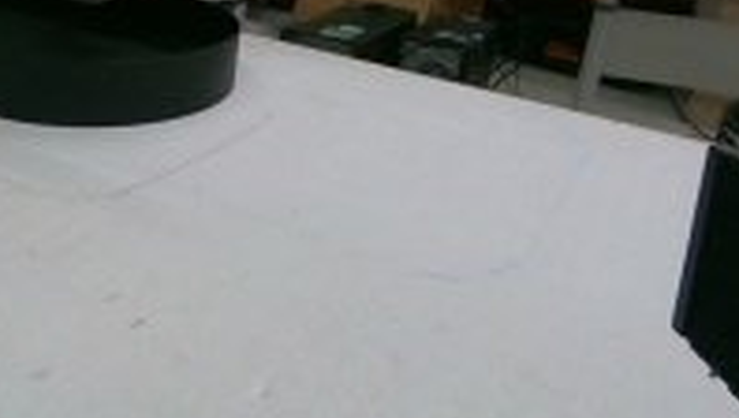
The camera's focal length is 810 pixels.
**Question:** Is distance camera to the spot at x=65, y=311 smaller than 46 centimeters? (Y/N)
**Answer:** Y

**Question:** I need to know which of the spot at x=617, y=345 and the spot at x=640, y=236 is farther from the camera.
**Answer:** the spot at x=640, y=236

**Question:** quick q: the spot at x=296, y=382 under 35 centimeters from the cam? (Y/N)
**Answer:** Y

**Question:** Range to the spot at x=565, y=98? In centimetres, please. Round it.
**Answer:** 259 centimeters

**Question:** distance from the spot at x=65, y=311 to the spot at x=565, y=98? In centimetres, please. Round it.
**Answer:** 249 centimeters

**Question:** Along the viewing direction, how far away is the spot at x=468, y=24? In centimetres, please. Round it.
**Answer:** 195 centimeters

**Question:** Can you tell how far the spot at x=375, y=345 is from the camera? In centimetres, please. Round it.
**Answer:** 23 centimeters

